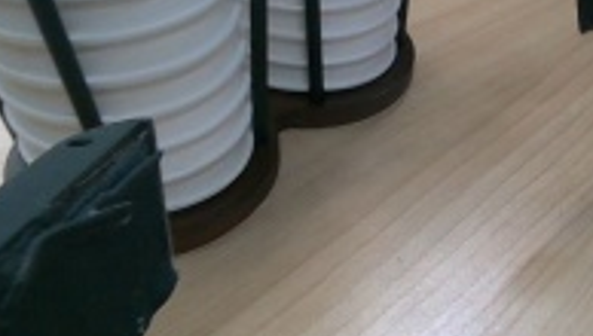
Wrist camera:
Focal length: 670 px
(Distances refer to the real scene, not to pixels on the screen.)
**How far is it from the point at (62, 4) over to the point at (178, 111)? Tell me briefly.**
roughly 5.1 cm

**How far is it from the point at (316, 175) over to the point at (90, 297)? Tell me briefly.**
roughly 21.1 cm

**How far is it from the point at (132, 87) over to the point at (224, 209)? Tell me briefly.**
roughly 6.4 cm

